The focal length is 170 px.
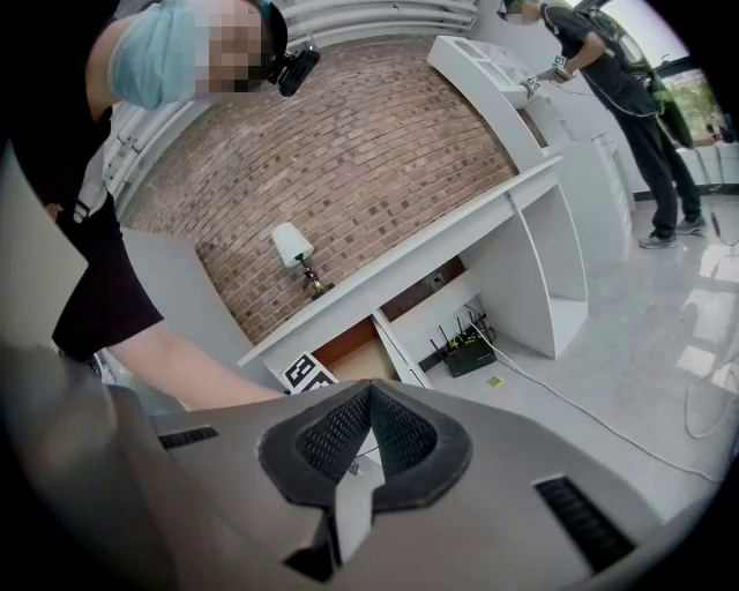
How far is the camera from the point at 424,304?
86.9 centimetres

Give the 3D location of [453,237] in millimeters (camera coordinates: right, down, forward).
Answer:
(211, -145, 408)

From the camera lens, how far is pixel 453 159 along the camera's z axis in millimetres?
907

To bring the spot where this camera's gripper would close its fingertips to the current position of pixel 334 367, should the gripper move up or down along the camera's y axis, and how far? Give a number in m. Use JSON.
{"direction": "down", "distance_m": 0.191}

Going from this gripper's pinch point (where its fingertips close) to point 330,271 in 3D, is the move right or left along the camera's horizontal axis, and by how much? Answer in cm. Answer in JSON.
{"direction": "left", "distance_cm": 21.5}

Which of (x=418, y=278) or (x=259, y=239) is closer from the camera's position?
(x=418, y=278)

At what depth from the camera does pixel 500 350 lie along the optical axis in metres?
0.803

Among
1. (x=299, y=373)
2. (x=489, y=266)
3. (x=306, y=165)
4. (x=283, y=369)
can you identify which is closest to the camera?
(x=299, y=373)

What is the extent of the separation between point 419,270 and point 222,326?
98.1cm

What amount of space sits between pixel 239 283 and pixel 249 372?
0.519 m

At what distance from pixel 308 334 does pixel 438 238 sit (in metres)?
0.392

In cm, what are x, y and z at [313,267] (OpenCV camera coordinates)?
(-31.9, -14.8, 93.0)

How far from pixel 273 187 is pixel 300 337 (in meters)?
0.939

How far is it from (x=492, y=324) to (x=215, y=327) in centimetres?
156.2

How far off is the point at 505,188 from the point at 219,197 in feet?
4.620

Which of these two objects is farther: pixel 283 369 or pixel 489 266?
pixel 489 266

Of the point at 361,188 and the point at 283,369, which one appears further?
the point at 361,188

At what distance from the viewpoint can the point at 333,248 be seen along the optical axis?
3.037 feet

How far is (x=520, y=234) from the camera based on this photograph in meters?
0.447

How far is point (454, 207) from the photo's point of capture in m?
0.953

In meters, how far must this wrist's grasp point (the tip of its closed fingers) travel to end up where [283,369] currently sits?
0.406

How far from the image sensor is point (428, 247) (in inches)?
15.91

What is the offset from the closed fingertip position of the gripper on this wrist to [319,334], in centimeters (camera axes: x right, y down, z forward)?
(-11.7, 4.4, 29.4)

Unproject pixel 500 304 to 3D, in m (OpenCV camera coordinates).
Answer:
(0.664, 0.053, 0.766)

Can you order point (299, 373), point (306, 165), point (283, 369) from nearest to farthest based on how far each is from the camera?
point (299, 373) < point (283, 369) < point (306, 165)

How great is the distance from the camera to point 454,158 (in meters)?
0.906

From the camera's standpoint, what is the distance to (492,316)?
898 mm
